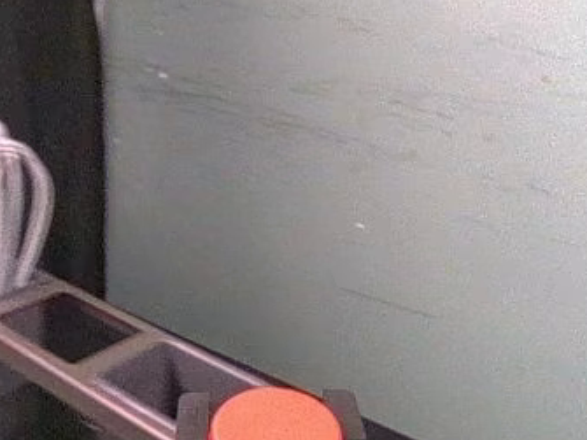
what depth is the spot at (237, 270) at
The camera is 99 centimeters from the spot at (237, 270).

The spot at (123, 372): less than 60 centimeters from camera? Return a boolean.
true

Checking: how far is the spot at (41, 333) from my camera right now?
Close to 33 centimeters.

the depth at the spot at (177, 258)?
Estimated at 104 centimeters.

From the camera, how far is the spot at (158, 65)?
The depth is 96 centimeters.

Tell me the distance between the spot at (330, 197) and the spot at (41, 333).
About 58 centimeters apart.

